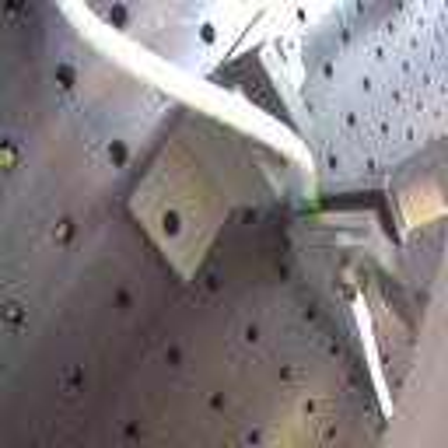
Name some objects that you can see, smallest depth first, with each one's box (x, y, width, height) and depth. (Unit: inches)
- white cable: [52, 0, 266, 200]; 3.2 in
- metal angle bracket: [217, 35, 98, 105]; 4.4 in
- metal angle bracket: [287, 210, 137, 122]; 5.0 in
- metal angle bracket: [126, 116, 161, 164]; 5.0 in
- white cable: [350, 294, 46, 126]; 6.4 in

